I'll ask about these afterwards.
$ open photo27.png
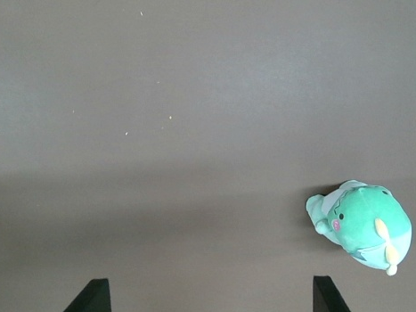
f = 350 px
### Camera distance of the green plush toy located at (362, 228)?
around 423 millimetres

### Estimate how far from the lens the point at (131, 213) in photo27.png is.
around 625 millimetres

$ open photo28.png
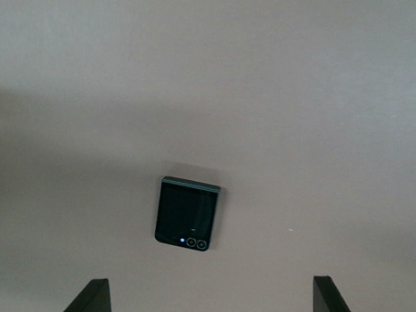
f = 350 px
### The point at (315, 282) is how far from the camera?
around 141 millimetres

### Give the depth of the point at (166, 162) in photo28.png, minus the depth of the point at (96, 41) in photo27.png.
-158 millimetres

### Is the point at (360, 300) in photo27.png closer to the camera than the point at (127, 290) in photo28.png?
no

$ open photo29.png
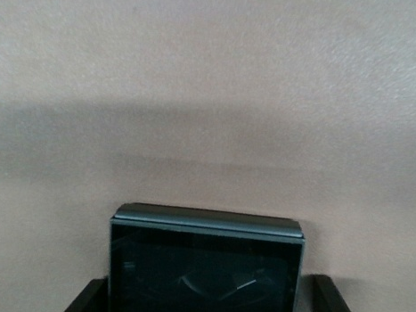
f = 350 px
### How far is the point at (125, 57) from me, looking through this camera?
around 135 millimetres

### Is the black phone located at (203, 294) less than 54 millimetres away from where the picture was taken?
no

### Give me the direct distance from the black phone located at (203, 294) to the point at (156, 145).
around 60 millimetres

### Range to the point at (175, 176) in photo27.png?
around 612 millimetres

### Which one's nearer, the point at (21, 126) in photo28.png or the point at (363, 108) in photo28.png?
the point at (363, 108) in photo28.png

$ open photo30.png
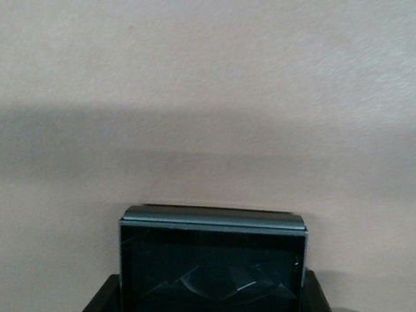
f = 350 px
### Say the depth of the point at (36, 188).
around 154 millimetres

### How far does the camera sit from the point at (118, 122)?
around 146 millimetres

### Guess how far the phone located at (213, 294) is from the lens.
around 136 millimetres

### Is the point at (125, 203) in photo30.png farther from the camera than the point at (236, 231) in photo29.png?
yes

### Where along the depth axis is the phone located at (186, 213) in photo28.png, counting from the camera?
around 427 millimetres

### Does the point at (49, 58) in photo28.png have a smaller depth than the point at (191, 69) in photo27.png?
yes

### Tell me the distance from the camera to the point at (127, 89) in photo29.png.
around 136 millimetres

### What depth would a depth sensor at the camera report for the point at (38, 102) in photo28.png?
around 451 millimetres

